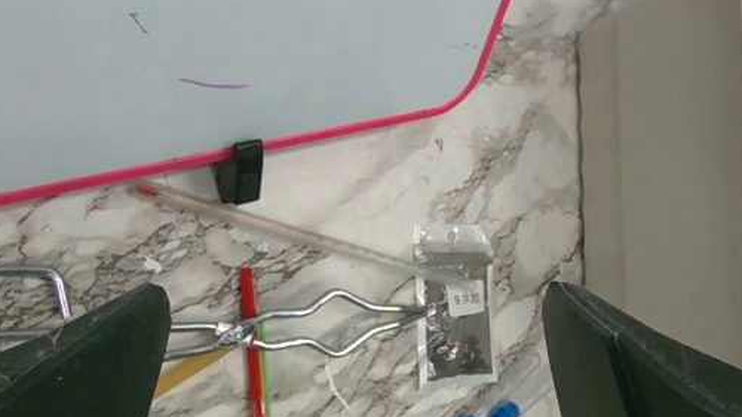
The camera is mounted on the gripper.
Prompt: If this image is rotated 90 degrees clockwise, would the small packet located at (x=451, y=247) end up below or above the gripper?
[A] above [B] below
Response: [B]

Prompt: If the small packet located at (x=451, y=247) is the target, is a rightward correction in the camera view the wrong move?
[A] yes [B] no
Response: [B]

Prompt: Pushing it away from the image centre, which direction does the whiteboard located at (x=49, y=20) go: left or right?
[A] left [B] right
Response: [A]

